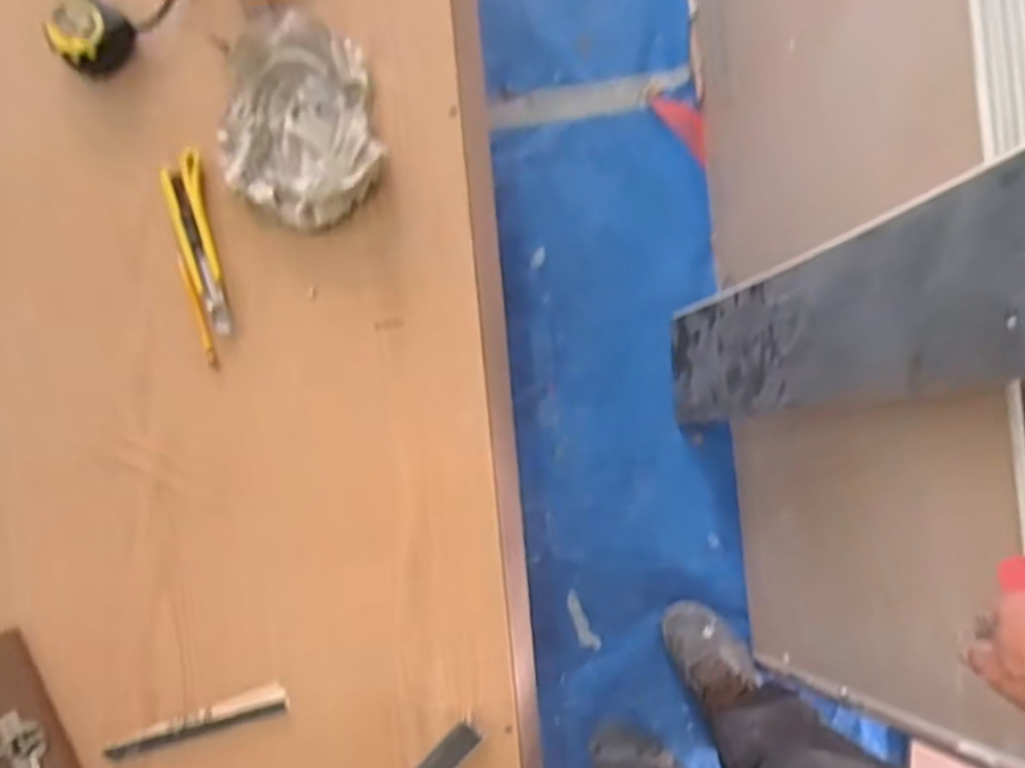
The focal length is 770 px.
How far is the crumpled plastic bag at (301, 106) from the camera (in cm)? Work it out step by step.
Edge pixels: (303, 10), (303, 233)
Actual size: about 20.8 cm
Size in the image = 233 - 10 = 223 px
Depth = focal length * actual size / size in the image = 770 * 20.8 / 223 = 71.8 cm
